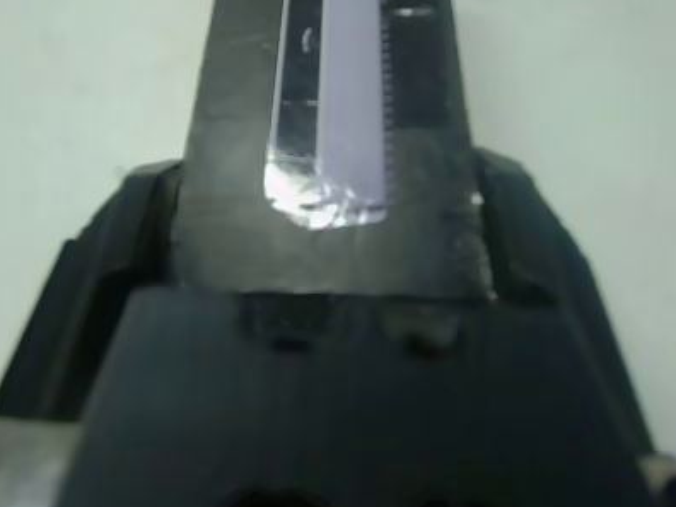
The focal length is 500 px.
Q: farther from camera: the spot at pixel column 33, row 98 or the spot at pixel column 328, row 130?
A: spot at pixel column 33, row 98
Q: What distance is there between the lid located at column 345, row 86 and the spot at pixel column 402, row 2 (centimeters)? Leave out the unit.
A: 2.7
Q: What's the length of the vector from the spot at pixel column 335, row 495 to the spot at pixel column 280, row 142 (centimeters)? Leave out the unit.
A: 6.2
